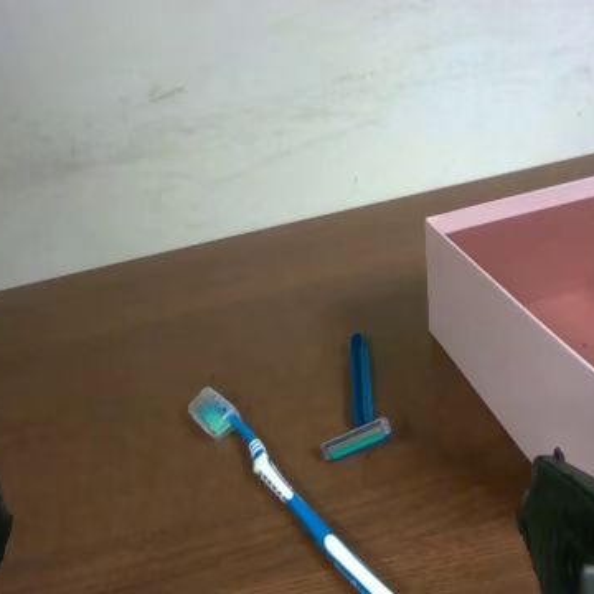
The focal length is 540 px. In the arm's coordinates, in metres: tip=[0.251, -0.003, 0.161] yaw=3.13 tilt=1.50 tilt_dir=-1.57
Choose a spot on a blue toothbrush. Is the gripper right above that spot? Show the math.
Blue toothbrush: at (213, 411)
Spot straight below the gripper: below the image
Gap right in the image ≈ -0.068 m
Gap up in the image ≈ 0.203 m
Image right, in the arm's axes = (cos(yaw), sin(yaw)) = (cos(3.13), sin(3.13)) = (-1.000, 0.012)
Image up, in the arm's axes = (-sin(yaw), cos(yaw)) = (-0.012, -1.000)
Move = gap right * image right + gap up * image up = -0.068 * (-1.000, 0.012) + 0.203 * (-0.012, -1.000) = (0.066, -0.204) m
New position = tip + move = (0.251, -0.003) + (0.066, -0.204) = (0.317, -0.207) m
Distance to move = sqrt(0.066^2 + (-0.204)^2) = 0.214 m
Lined up (within 0.02 m)? 0.214 >= 0.02, so no
